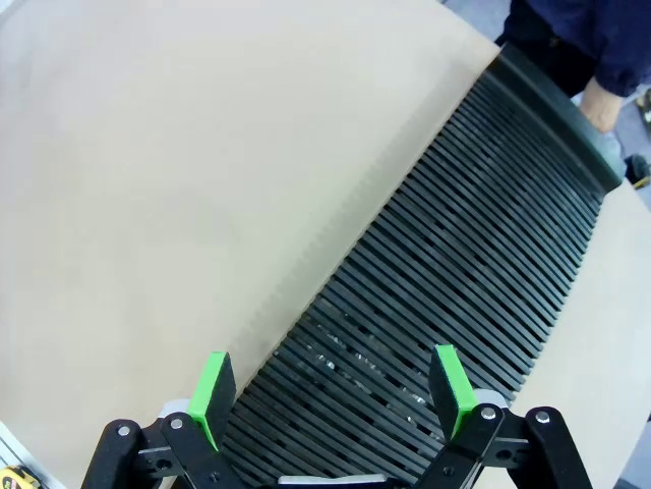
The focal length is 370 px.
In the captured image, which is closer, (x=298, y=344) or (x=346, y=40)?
(x=298, y=344)

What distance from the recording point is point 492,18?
1150 mm

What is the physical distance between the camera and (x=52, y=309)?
22.3 cm

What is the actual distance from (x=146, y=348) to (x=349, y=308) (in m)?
0.144

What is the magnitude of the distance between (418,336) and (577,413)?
198 mm

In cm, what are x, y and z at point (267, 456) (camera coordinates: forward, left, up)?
(21.1, 3.9, -13.3)

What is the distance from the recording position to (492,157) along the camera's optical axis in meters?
0.268

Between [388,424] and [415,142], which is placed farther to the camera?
[415,142]

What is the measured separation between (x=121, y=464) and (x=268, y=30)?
330mm

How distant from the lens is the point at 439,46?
0.308 metres

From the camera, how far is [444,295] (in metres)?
0.247

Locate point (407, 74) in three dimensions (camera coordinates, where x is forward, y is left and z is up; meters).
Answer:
(0.295, -0.072, 0.158)

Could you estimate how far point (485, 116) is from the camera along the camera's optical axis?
27.4 cm

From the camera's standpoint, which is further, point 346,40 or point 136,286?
point 346,40

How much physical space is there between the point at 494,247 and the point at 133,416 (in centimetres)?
29.4

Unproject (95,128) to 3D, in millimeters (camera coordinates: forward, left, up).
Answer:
(248, 191, 102)

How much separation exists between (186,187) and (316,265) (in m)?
0.111

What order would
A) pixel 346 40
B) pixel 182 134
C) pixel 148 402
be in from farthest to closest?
1. pixel 346 40
2. pixel 182 134
3. pixel 148 402

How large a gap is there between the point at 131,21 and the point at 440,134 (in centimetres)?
30.7

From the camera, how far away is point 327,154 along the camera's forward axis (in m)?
0.271

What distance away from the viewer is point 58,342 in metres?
0.220

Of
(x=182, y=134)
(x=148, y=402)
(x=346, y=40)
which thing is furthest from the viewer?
(x=346, y=40)

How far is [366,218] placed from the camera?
0.875 feet
